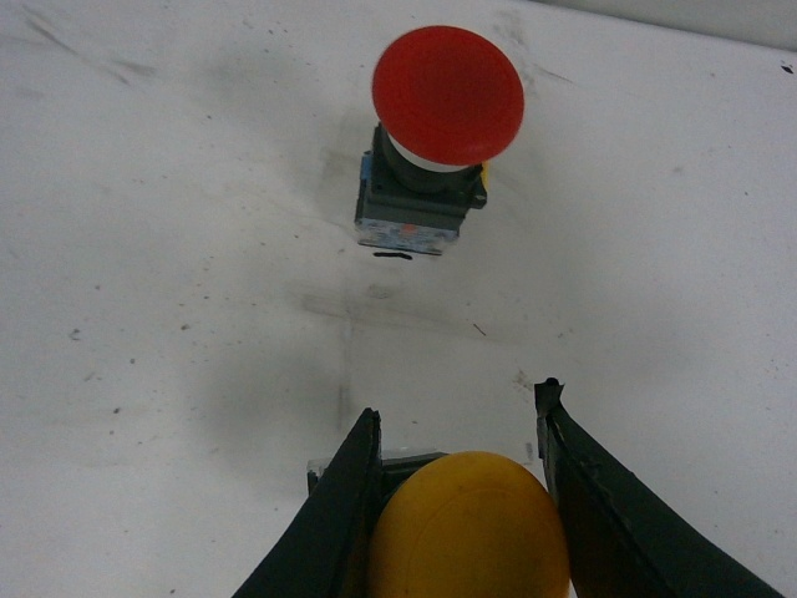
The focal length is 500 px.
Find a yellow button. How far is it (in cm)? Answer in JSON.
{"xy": [463, 528], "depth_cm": 7.5}
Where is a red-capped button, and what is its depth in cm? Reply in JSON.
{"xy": [431, 126], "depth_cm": 11.6}
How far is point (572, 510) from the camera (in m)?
0.082
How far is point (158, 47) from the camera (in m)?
0.192
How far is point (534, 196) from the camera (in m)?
0.202
